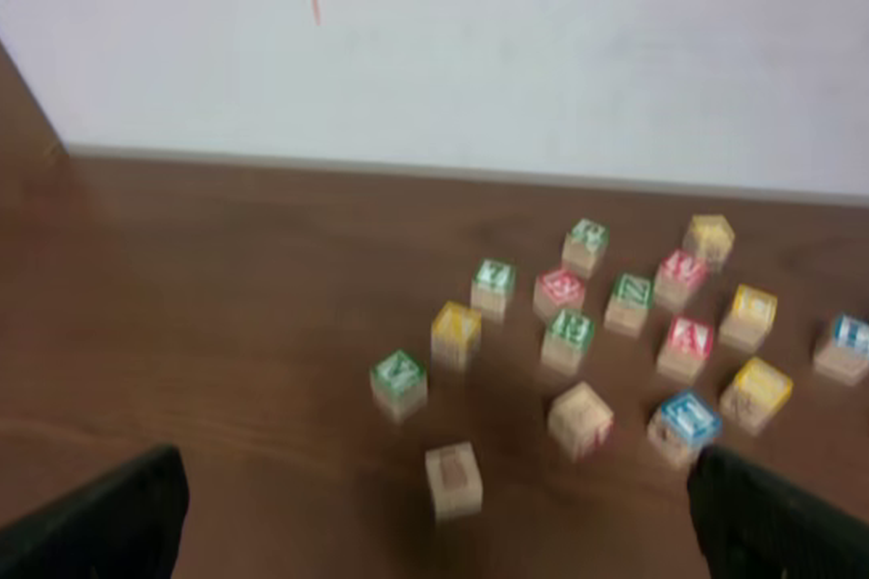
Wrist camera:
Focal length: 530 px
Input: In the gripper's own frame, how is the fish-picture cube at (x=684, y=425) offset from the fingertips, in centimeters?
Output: The gripper should go 16.5 centimeters right, 15.7 centimeters down and 19.6 centimeters forward.
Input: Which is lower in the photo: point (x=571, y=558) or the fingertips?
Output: Point (x=571, y=558) is lower in the photo.
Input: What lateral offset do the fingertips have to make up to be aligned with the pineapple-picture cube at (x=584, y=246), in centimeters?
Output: Looks like 13.3 centimeters right.
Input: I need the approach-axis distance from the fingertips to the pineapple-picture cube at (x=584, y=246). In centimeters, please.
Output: About 35.9 centimeters along the axis.
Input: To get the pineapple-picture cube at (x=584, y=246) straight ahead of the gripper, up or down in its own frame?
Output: It's down in the gripper's frame.
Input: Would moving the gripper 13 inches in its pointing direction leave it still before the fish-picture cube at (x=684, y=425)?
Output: No
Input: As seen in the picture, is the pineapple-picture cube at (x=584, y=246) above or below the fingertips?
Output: The pineapple-picture cube at (x=584, y=246) appears above the fingertips in the picture.
